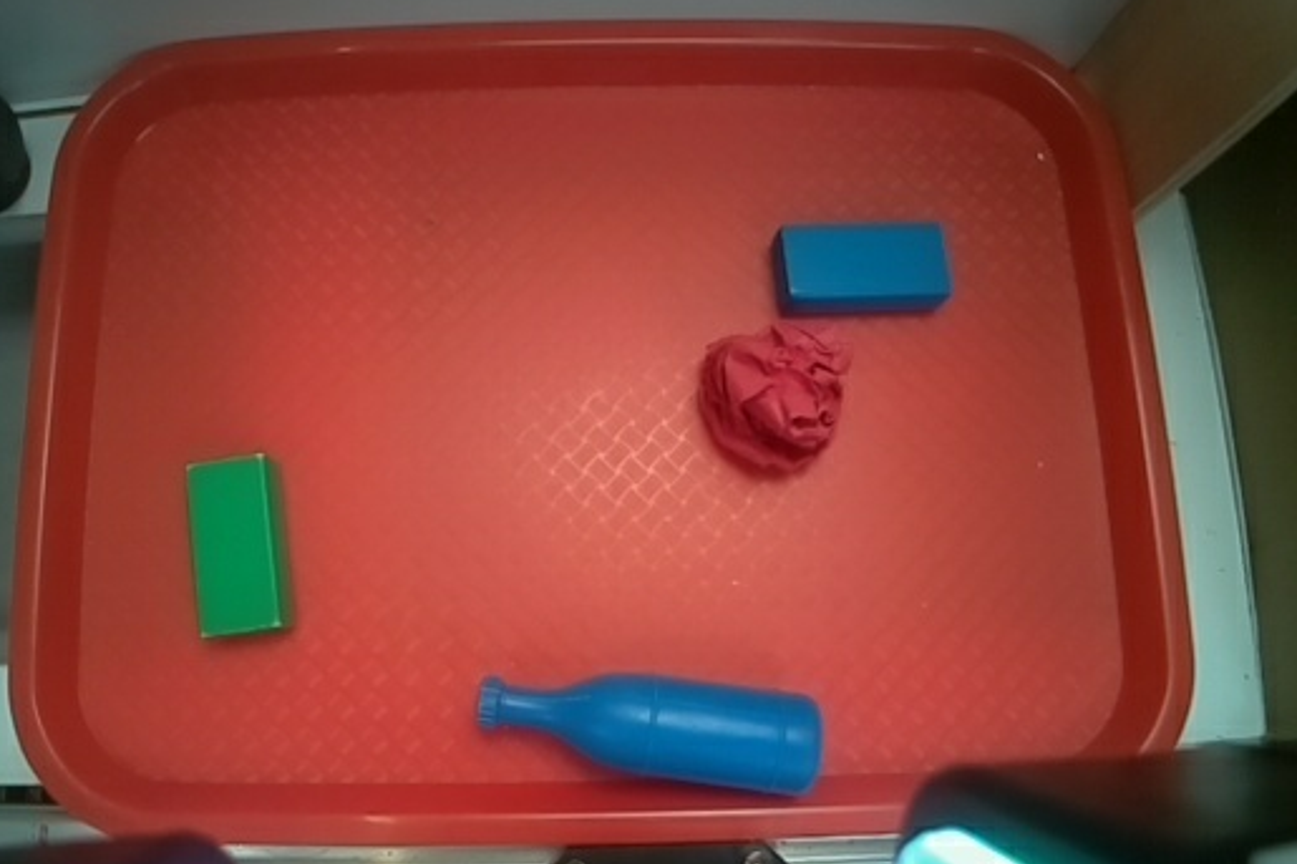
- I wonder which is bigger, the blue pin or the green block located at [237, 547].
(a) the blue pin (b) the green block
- (a) the blue pin
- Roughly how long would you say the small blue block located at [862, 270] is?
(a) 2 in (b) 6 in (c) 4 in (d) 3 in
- (d) 3 in
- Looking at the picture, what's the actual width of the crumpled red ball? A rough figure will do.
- 2 in.
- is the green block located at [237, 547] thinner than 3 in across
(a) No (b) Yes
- (b) Yes
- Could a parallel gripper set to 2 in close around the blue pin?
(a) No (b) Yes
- (b) Yes
